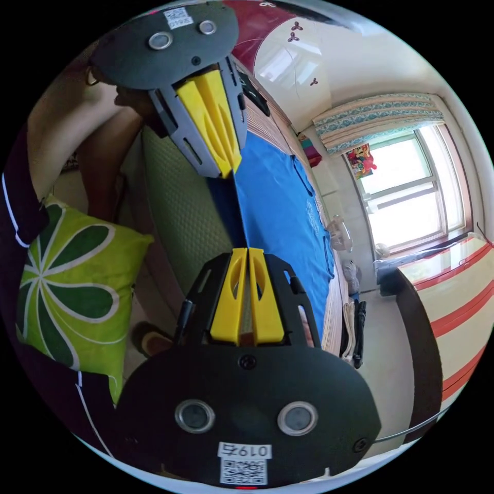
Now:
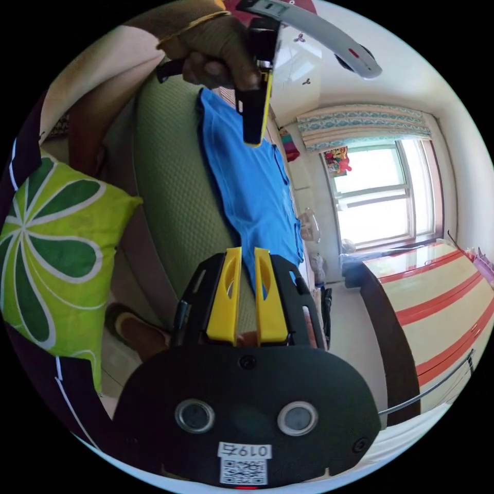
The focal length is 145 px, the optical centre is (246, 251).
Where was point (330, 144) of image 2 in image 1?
[351, 144]
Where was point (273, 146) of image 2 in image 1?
[292, 156]
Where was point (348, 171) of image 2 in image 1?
[373, 170]
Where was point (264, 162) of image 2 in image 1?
[282, 178]
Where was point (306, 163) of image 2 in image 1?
[330, 166]
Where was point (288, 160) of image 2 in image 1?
[311, 166]
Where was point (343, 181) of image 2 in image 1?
[370, 181]
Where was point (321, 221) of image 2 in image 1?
[353, 227]
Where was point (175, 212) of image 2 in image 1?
[186, 250]
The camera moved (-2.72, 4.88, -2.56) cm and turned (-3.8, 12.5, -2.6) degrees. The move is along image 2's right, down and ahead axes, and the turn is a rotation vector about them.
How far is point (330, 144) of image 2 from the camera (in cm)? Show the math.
Same point in image 1: (351, 144)
Lens distortion: too large to triangulate
Depth ≈ 169.1 cm
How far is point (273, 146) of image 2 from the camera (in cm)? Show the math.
Same point in image 1: (292, 156)
Lens distortion: too large to triangulate
Depth ≈ 63.1 cm
